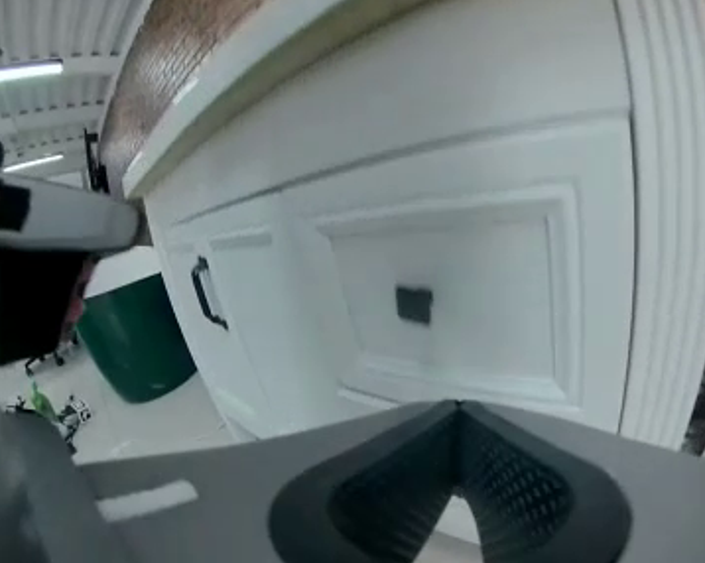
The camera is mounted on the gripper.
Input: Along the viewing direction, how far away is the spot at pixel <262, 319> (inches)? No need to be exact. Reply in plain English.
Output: That's 17 inches.
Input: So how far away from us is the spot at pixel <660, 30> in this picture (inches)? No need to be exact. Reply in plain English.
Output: Around 2 inches.
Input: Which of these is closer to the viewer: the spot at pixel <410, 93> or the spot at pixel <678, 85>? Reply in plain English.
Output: The spot at pixel <678, 85> is the nearer one.
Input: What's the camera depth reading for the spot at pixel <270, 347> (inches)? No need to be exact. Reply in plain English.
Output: It's roughly 17 inches from the lens.
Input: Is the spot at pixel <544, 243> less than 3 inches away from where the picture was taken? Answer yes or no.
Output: no
